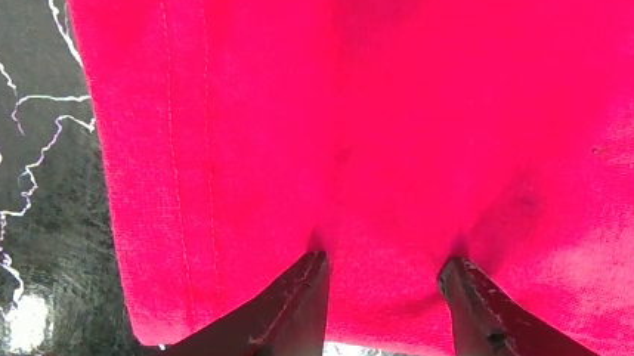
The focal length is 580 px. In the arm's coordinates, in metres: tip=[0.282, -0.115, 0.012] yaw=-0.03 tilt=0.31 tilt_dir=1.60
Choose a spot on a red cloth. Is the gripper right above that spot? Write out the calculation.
Red cloth: pixel (482, 59)
Where the gripper would land: (387, 272)
Gap right in the picture ≈ 0.019 m
Gap up in the picture ≈ 0.058 m
Picture right, in the arm's axes = (cos(yaw), sin(yaw)) = (cos(-0.03), sin(-0.03)) = (1.000, -0.030)
Picture up, in the arm's axes = (-sin(yaw), cos(yaw)) = (0.030, 1.000)
Move = gap right × picture right + gap up × picture up = 0.019 × (1.000, -0.030) + 0.058 × (0.030, 1.000) = (0.021, 0.057) m
New position = tip + move = (0.282, -0.115) + (0.021, 0.057) = (0.303, -0.058) m
Distance to move = √(0.021² + 0.057²) = 0.061 m
Lined up (within 0.02 m)? 0.061 ≥ 0.02, so no
